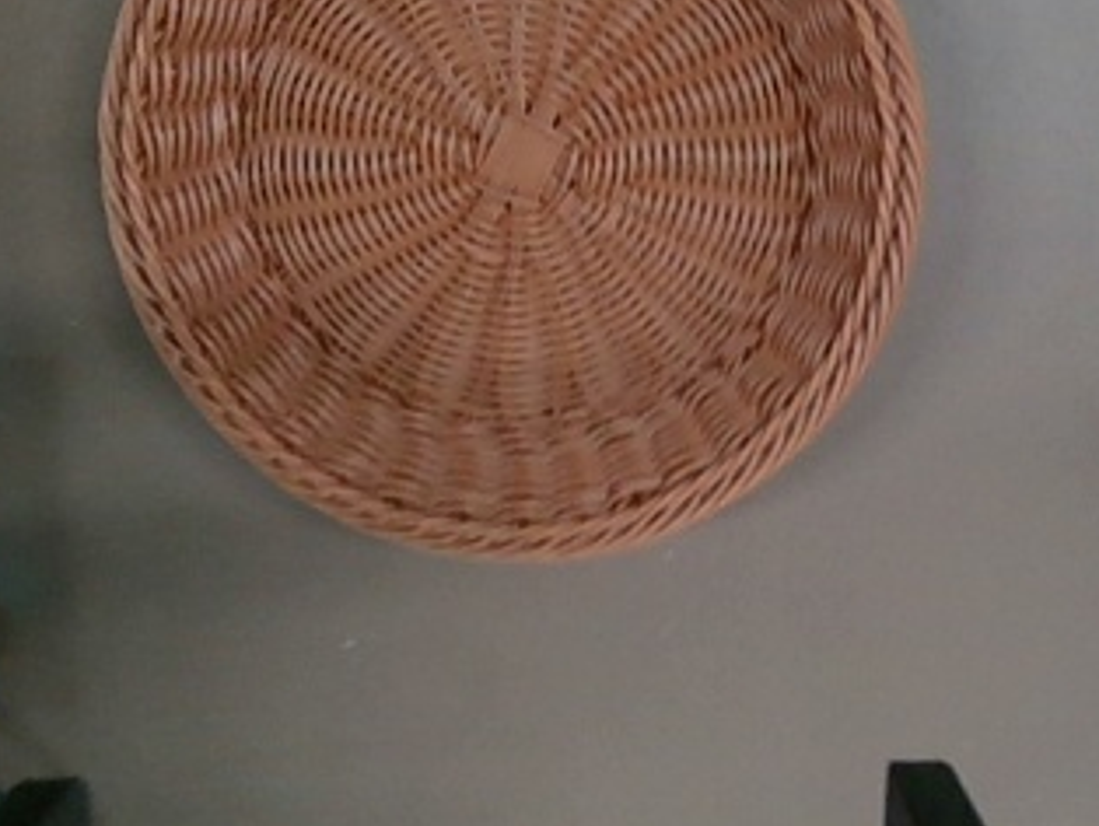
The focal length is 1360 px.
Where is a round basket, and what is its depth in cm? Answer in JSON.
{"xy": [516, 113], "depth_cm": 52.2}
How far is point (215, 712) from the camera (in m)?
0.580
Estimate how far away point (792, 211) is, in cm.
53.1
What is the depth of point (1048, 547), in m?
0.580
